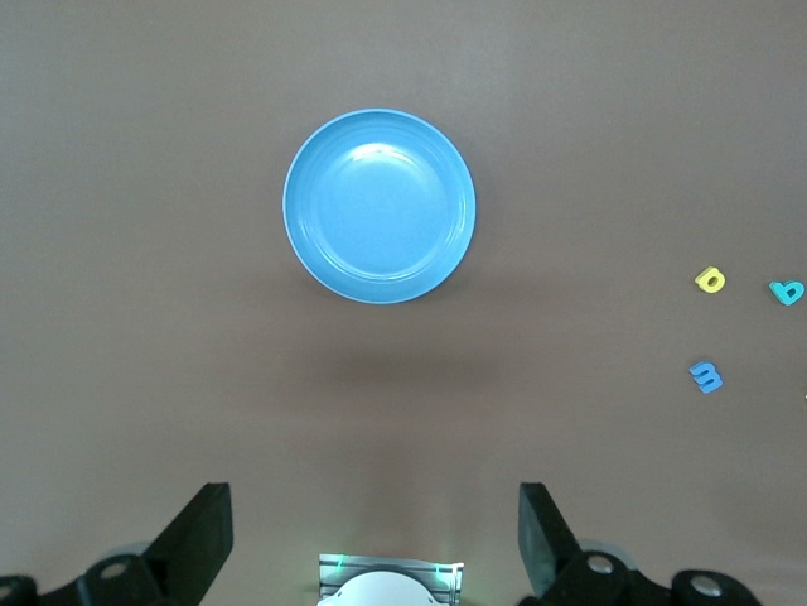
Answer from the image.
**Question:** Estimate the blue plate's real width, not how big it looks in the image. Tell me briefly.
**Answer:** The real width of the blue plate is roughly 0.195 m.

